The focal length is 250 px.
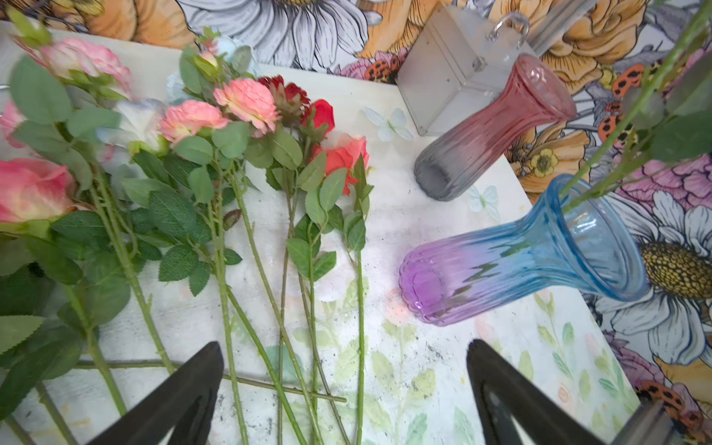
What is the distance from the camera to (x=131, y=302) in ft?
0.797

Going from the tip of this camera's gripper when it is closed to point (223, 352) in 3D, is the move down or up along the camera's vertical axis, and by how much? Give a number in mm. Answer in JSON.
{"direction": "down", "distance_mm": 80}

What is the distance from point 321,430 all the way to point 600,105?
2.457ft

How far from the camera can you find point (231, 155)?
0.949 feet

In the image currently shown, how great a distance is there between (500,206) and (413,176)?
0.734 ft

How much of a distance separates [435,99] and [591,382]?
549 mm

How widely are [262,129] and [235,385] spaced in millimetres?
258

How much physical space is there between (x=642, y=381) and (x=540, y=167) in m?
0.458

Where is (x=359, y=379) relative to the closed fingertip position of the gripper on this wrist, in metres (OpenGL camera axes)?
(0.013, -0.127, -0.194)

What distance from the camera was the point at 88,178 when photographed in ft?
0.793

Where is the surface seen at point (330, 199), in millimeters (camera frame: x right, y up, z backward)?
(-25, 21, -342)

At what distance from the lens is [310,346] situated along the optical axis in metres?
0.286

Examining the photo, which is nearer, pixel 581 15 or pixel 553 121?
pixel 553 121

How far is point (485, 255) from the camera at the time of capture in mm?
257

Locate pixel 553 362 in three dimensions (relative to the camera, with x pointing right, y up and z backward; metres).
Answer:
(0.344, -0.231, -0.417)

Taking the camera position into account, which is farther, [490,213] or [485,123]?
[490,213]

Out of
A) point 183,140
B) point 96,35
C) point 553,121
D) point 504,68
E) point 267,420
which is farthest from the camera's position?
point 504,68

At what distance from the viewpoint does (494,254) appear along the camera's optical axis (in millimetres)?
250

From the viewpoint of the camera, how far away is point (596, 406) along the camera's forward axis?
41.5cm

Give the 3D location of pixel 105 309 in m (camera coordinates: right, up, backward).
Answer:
(-0.223, -0.081, -0.229)

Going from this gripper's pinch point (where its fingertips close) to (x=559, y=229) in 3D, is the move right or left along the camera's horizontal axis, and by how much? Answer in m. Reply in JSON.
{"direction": "right", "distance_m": 0.154}

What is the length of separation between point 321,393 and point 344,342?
0.176 feet

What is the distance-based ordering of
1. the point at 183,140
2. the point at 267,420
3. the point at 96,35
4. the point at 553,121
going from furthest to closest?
the point at 96,35, the point at 553,121, the point at 183,140, the point at 267,420

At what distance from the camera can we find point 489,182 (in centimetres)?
56.4

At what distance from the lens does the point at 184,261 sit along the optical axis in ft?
0.804

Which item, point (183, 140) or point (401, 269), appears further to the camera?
point (401, 269)

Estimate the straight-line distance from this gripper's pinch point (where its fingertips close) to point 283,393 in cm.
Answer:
19.8
